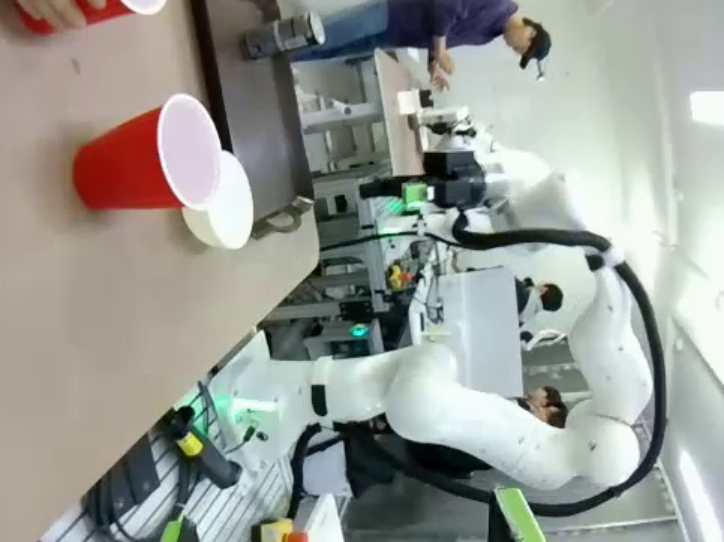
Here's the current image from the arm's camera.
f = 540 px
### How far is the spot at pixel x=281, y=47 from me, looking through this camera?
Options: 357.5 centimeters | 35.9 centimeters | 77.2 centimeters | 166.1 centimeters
77.2 centimeters

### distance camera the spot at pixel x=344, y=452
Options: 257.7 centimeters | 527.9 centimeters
257.7 centimeters

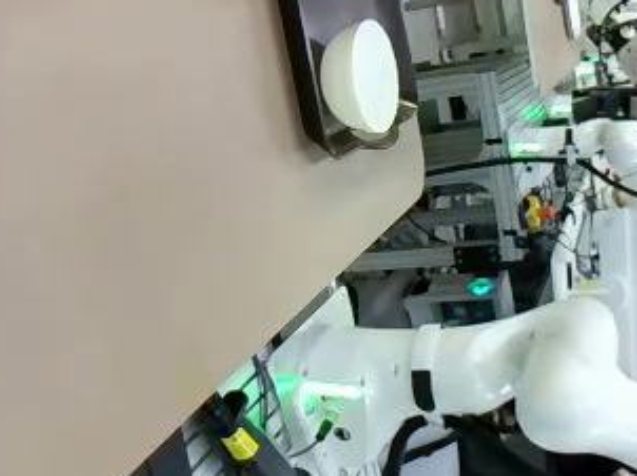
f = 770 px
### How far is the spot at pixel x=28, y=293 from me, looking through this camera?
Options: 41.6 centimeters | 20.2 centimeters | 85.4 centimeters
41.6 centimeters

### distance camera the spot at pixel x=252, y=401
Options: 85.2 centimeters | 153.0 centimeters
85.2 centimeters

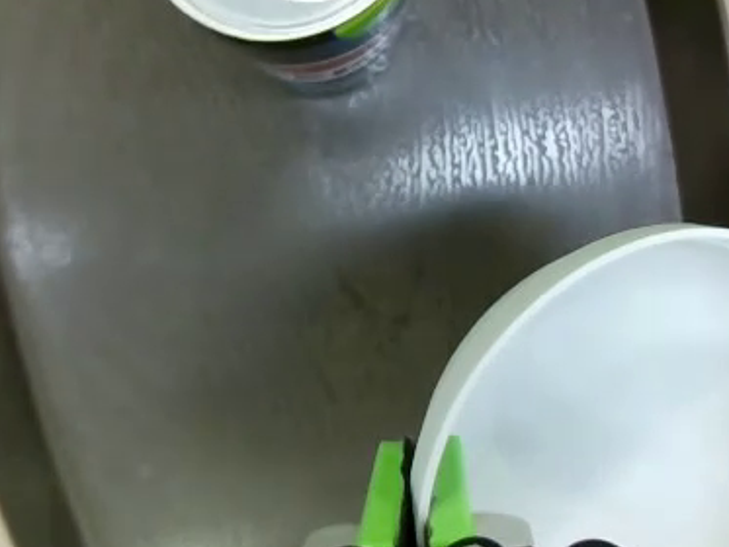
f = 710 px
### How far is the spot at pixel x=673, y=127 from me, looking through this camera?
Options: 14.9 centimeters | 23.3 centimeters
23.3 centimeters

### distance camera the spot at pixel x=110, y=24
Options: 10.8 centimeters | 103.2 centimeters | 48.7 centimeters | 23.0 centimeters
23.0 centimeters

